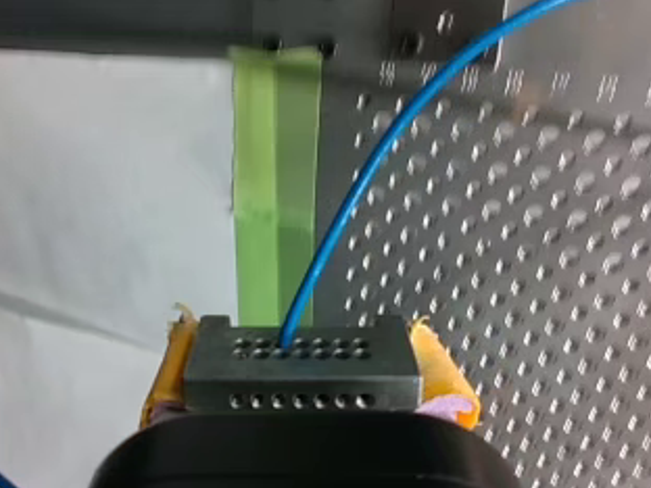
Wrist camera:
[INFO] the white sheet near (34,203) depth (from camera): 42 cm
[INFO] the spot at pixel (610,51) depth (from camera): 29 cm
[INFO] the spot at pixel (314,61) depth (from camera): 33 cm
[INFO] the spot at pixel (101,251) depth (from camera): 42 cm
[INFO] the spot at pixel (157,267) depth (from camera): 41 cm
